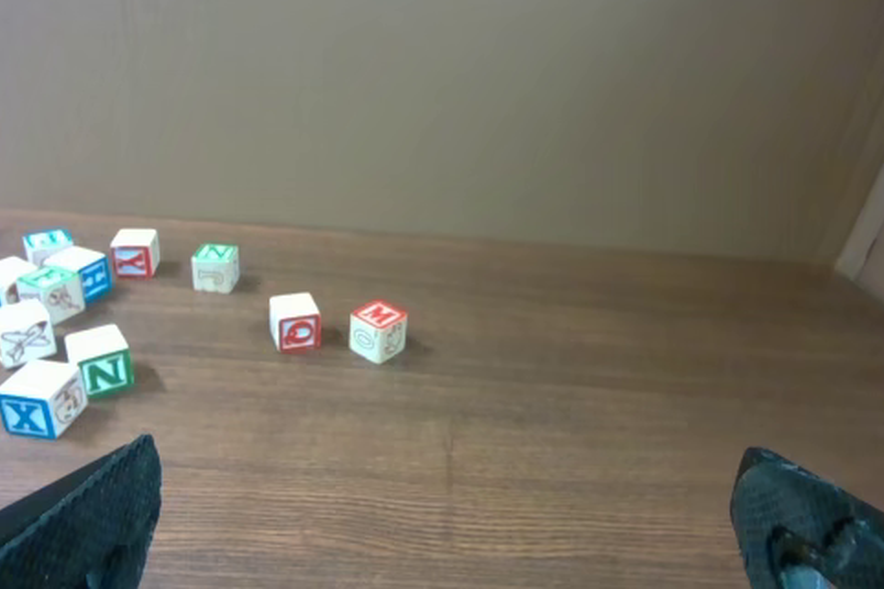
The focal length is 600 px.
Q1. Report fingertip-to-pale cube seen at 39,395 range.
A1. 12.4 inches

